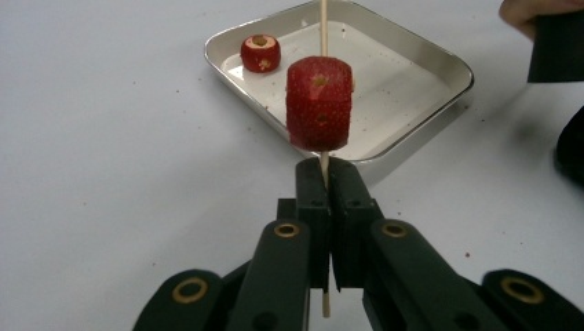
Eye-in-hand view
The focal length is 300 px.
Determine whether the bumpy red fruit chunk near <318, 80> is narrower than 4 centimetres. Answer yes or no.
yes
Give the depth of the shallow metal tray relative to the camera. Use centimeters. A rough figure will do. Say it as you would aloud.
twenty-three centimetres
